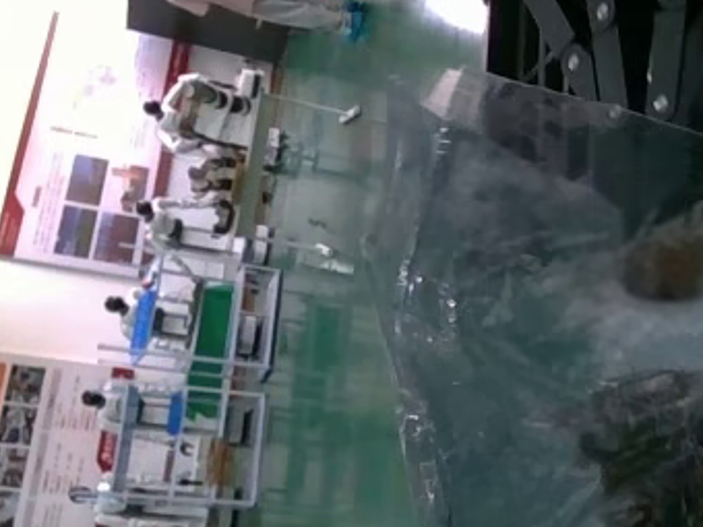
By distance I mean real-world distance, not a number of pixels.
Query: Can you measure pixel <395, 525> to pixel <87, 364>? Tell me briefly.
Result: 16.2ft or so.
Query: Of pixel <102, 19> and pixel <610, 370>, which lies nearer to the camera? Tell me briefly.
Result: Pixel <610, 370> is the nearer one.
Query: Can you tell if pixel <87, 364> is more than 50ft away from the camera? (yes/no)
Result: no
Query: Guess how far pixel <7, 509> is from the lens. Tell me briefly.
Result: About 22.8ft.
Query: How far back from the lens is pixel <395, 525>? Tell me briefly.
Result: Estimated at 10.9ft.
